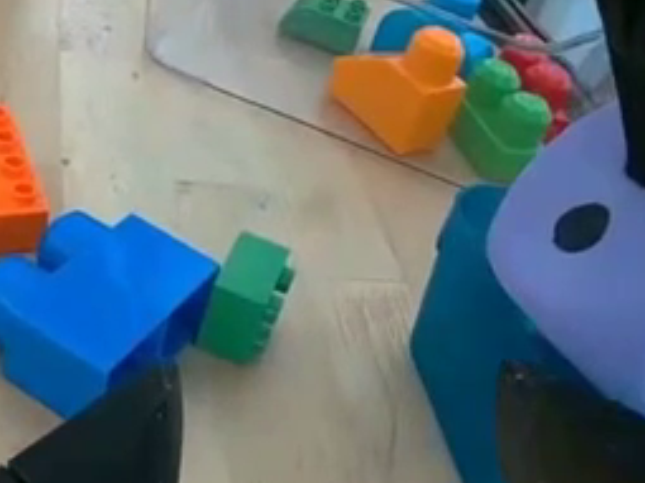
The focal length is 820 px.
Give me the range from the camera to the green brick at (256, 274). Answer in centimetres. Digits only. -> 27.7
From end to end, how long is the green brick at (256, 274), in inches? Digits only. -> 1.7
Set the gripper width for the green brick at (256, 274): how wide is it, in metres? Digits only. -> 0.024
